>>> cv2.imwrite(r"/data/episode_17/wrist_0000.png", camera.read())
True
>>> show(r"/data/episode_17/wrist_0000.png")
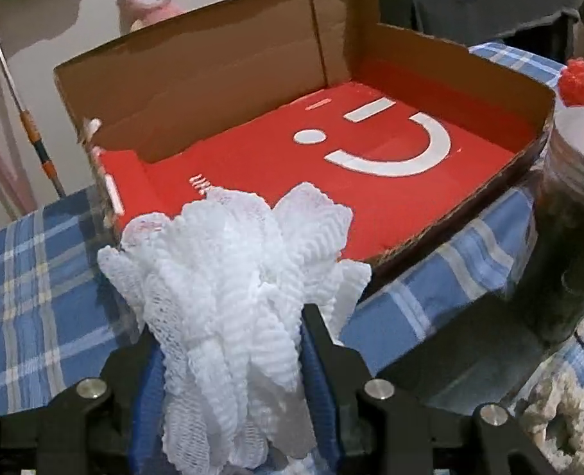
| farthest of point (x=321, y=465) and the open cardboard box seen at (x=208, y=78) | The open cardboard box seen at (x=208, y=78). |
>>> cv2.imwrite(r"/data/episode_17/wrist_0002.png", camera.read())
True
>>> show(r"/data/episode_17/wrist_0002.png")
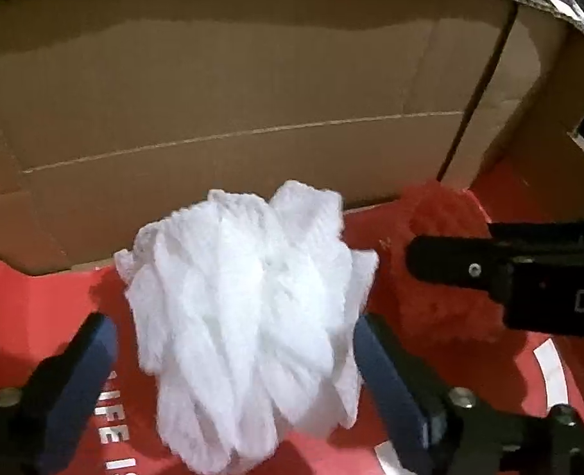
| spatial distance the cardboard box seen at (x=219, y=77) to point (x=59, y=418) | 109 millimeters. |
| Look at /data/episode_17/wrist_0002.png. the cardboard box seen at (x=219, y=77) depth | 120 millimeters. |
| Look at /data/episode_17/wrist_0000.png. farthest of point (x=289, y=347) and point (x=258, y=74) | Point (x=258, y=74). |
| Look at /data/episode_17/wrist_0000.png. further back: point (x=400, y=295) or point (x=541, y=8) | Point (x=541, y=8). |
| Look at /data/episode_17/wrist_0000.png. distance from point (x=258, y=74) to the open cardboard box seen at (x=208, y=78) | 58 millimeters. |
